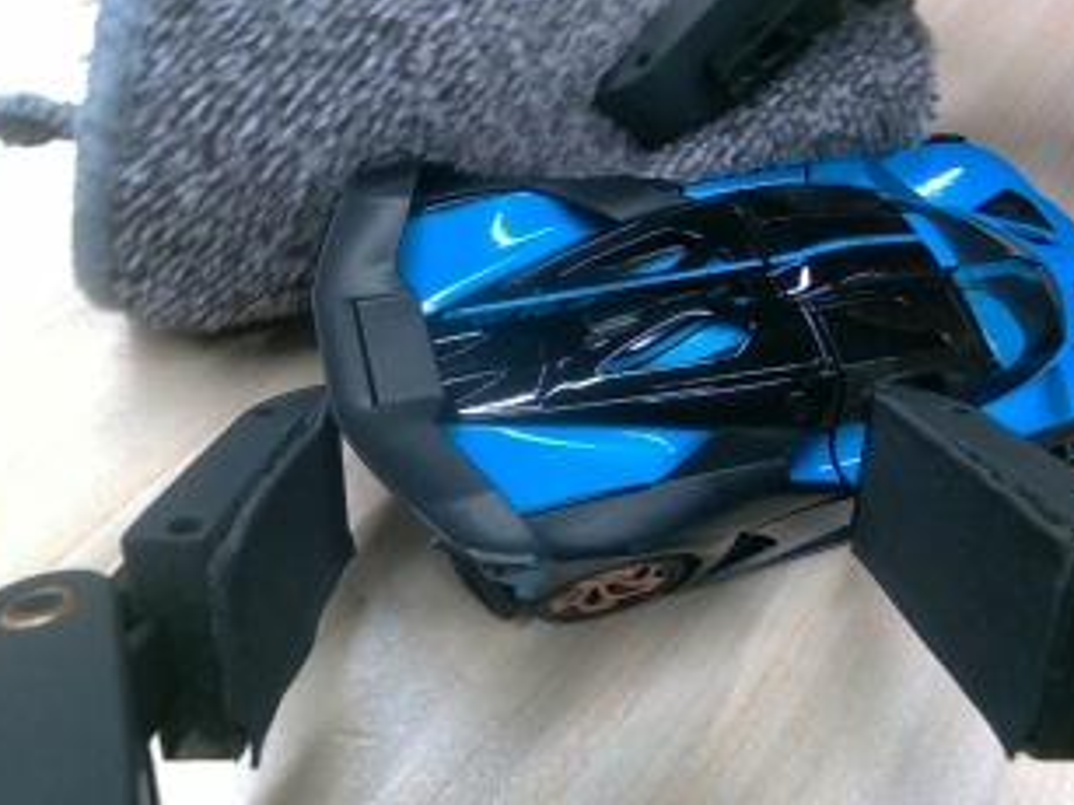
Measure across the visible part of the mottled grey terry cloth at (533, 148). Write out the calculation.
Real size ≈ 13.0 cm
Edge pixels: (78, 148), (869, 148)
Apparent size = 869 - 78 = 791 px
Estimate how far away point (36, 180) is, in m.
0.150
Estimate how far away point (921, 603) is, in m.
0.080
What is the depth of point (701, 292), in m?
0.098
